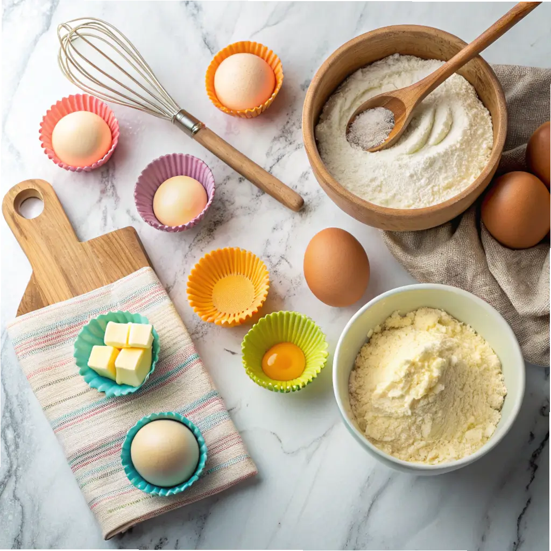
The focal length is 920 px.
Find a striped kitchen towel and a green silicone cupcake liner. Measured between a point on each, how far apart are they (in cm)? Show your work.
Striped kitchen towel: pixel (115, 415), depth ≈ 70.7 cm
Green silicone cupcake liner: pixel (136, 474), depth ≈ 68.1 cm
Offset in the image plane ≈ 4.4 cm
Depth offset = 70.7 - 68.1 = 2.6 cm
Straight-line distance = sqrt(offset in the image plane^2 + depth offset^2) = sqrt(4.4^2 + 2.6^2) = 5.1 cm
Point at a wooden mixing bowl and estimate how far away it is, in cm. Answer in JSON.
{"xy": [379, 51], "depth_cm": 70.2}
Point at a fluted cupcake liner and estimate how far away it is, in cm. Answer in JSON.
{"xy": [97, 338], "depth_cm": 71.7}
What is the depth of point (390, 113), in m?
0.69
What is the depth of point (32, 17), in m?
0.81
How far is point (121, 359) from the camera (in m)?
0.68
